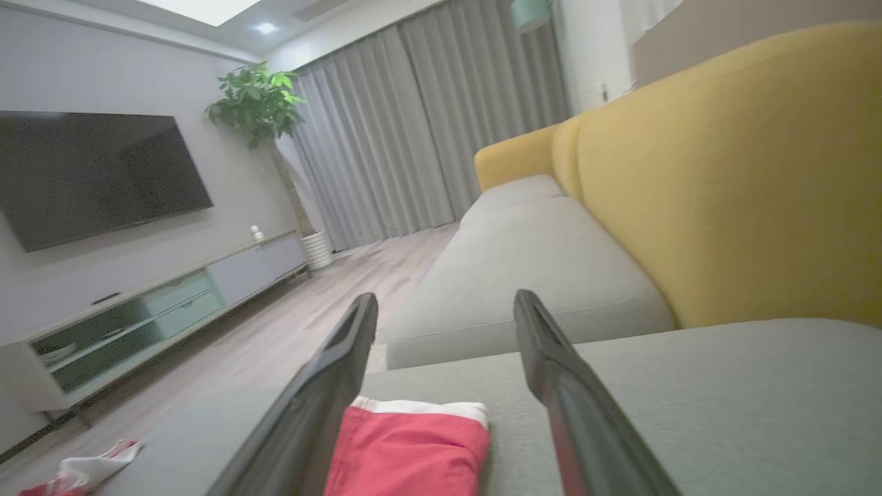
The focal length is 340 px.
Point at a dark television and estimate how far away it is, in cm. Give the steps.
Position in the image: (99, 176)
Edges: (83, 114), (112, 230)
Size in pixels = sqrt((112 - 83)**2 + (230 - 114)**2) = 120 px
True size ~ 74.2 cm
Distance = focal length * true size / size in pixels = 340 * 74.2 / 120 = 210.2 cm
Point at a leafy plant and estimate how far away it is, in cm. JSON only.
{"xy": [255, 109], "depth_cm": 311.2}
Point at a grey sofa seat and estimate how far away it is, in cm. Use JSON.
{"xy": [748, 397], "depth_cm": 29.2}
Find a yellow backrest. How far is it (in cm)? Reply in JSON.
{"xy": [730, 157], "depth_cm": 42.7}
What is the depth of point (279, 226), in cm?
351.9
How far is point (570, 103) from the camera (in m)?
3.16
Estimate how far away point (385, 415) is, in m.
0.34
